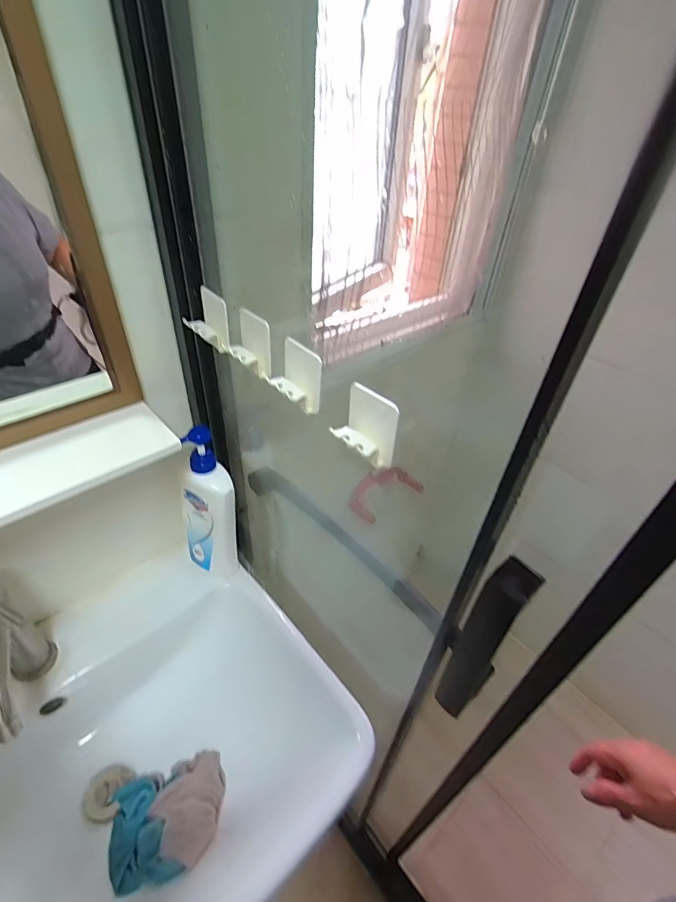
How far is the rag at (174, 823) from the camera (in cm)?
56.4
